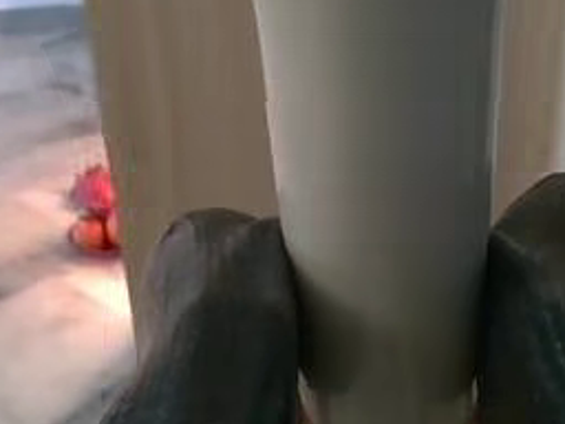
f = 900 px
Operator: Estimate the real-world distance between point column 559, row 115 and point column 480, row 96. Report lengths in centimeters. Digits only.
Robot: 86.4
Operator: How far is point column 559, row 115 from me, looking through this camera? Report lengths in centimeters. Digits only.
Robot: 89.5
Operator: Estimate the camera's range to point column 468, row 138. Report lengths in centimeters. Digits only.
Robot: 7.7
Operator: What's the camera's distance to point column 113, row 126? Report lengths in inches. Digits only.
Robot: 34.5
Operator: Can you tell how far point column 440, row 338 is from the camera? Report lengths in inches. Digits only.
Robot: 3.5
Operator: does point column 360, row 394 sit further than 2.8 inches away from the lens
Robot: Yes.
